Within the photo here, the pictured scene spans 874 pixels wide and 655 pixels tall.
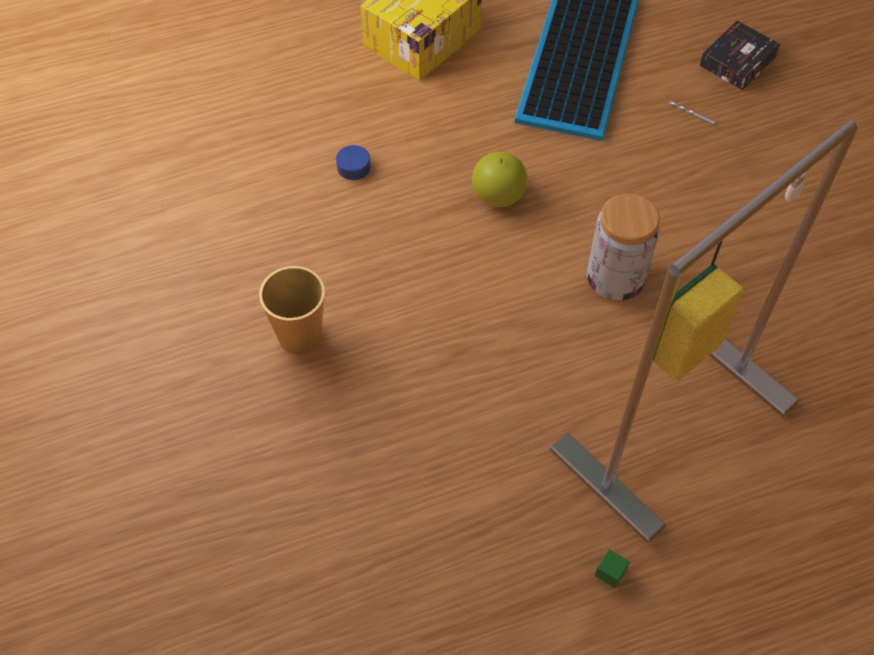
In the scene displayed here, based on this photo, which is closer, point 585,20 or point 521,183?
point 521,183

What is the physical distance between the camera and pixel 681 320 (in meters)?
1.014

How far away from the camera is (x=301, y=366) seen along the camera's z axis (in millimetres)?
1441

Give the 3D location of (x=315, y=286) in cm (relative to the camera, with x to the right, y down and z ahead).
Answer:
(-15.0, -5.0, 141.0)

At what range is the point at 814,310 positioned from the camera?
4.885 ft

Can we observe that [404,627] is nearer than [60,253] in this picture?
Yes

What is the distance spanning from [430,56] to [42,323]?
67.0 cm

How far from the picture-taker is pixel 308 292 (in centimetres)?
143.0

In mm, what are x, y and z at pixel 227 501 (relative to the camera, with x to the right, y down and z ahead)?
(-246, 204, 1344)

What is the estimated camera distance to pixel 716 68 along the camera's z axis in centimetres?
170.0

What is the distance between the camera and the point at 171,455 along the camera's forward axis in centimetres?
137.5

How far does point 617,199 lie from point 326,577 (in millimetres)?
574

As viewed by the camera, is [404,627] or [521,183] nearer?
[404,627]

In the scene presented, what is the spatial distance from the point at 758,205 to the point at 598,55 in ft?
2.516

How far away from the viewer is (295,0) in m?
1.791

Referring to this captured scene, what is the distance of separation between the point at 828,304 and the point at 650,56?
0.486 meters

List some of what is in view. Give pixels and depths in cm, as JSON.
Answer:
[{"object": "jar", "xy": [623, 246], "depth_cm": 139.5}, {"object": "cylinder", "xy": [353, 162], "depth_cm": 158.9}]

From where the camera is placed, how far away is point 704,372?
1440 millimetres
